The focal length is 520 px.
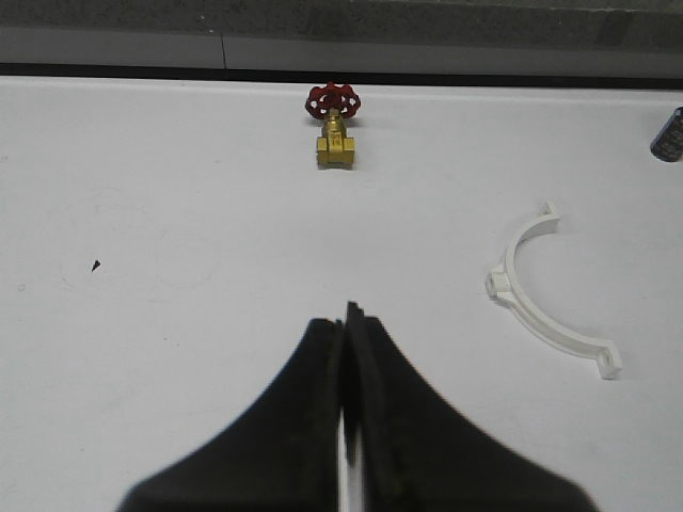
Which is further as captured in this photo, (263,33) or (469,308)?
(263,33)

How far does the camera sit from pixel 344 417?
12.0 centimetres

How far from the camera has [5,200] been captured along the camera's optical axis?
16.94 inches

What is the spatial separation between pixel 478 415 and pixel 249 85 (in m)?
0.382

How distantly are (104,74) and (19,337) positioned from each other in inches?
11.54

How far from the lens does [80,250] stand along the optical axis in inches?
15.97

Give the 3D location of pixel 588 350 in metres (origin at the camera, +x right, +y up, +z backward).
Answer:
(0.174, -0.083, -0.372)

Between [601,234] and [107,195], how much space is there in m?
0.420

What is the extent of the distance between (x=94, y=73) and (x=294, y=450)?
1.843 ft

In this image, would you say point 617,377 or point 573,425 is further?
point 617,377

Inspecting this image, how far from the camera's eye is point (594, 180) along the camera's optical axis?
0.491 m

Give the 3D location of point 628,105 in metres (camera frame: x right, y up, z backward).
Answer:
(0.306, 0.136, -0.565)

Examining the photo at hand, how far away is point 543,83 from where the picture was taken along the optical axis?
58.0 cm

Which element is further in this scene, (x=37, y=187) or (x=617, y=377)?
(x=37, y=187)

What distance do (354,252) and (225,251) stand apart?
0.103m

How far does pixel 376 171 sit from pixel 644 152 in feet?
0.885

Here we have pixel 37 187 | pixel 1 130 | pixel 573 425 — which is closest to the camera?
pixel 573 425

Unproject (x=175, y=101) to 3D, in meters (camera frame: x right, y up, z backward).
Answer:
(-0.165, 0.129, -0.519)

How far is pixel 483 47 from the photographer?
53.5cm

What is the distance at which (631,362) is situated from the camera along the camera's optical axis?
0.379 m

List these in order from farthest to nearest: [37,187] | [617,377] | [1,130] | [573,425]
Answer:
[1,130] > [37,187] > [617,377] > [573,425]

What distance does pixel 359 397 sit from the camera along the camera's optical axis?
0.095 meters

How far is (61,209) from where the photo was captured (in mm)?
428
